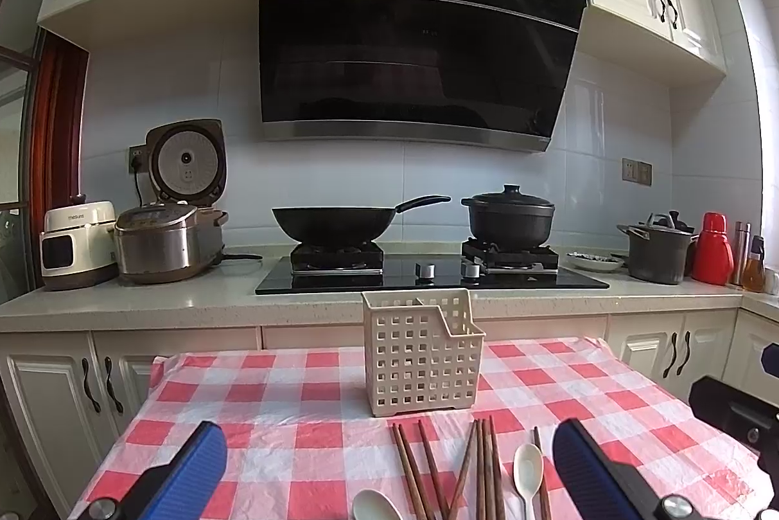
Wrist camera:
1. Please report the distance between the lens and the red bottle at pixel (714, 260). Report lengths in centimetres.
97.9 centimetres
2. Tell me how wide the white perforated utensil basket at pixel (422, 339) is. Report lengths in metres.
0.149 metres
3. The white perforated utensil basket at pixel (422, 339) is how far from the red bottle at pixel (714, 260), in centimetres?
116.4 centimetres
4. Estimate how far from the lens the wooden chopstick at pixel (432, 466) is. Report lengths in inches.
15.7 inches
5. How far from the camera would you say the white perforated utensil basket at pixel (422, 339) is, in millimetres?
481 millimetres
